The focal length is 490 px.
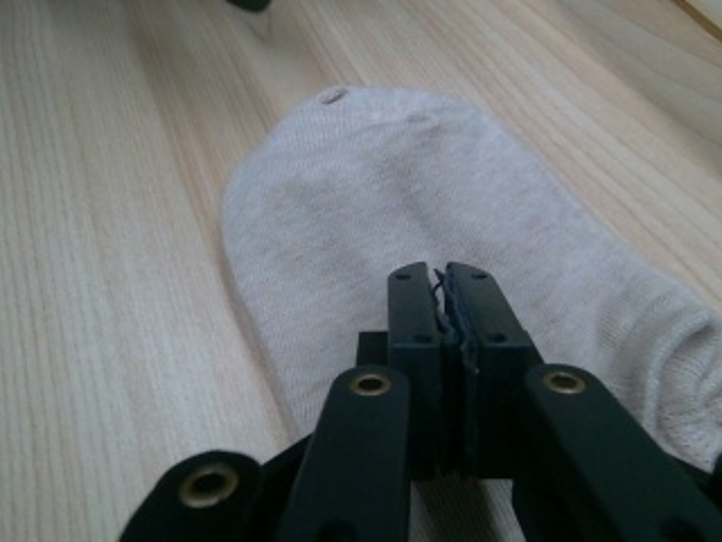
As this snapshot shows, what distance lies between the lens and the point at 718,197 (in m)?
0.13

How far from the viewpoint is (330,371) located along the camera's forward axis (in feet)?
0.31

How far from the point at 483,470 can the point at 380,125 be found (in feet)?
0.27

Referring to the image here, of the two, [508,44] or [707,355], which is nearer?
[707,355]

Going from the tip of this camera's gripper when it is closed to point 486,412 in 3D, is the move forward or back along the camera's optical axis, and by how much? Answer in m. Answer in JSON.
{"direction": "back", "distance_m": 0.043}

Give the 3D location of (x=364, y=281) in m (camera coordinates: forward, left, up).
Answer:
(0.100, -0.001, -0.002)

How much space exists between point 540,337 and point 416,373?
3.6 cm

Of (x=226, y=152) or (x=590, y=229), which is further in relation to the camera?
(x=226, y=152)

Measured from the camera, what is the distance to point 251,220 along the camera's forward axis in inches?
4.52

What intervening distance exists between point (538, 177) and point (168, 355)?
0.316ft

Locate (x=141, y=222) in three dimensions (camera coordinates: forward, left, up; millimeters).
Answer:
(138, 60, 13)

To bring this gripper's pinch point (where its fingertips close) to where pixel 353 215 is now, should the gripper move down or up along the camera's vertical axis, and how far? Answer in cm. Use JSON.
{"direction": "up", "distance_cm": 1.8}

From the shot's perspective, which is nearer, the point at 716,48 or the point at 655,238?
the point at 655,238

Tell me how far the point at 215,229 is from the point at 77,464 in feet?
0.20

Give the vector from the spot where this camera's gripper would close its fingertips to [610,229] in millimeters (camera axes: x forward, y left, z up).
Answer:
(13, -49, 17)

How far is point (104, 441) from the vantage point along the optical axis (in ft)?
0.36

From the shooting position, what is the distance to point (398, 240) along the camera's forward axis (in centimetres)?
10.3

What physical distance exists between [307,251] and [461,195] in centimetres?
3.5

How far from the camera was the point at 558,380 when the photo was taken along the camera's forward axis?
0.06 meters

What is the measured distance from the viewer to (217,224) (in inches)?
5.32

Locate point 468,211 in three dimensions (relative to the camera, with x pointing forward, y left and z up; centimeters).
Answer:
(10.4, -2.3, 1.3)

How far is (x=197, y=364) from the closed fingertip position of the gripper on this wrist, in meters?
0.06

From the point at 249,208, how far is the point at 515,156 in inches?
2.54

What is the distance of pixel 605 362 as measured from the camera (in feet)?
0.29

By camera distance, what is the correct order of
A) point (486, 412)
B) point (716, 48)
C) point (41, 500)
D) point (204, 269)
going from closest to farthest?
point (486, 412), point (41, 500), point (204, 269), point (716, 48)

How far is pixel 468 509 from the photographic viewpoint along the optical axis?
0.274ft

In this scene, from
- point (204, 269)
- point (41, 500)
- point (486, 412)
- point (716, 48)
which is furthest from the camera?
point (716, 48)
